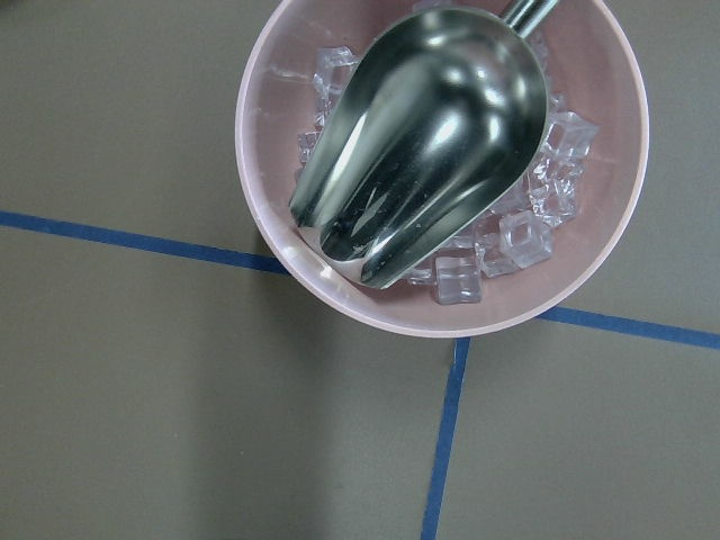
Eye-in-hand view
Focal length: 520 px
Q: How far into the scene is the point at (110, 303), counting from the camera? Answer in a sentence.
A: The image puts the point at (110, 303) at a depth of 35.5 cm.
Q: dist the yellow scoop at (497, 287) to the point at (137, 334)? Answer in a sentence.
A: I don't see the yellow scoop anywhere in the frame.
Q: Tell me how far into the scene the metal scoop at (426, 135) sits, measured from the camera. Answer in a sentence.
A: The camera sees the metal scoop at (426, 135) at a depth of 26.3 cm.
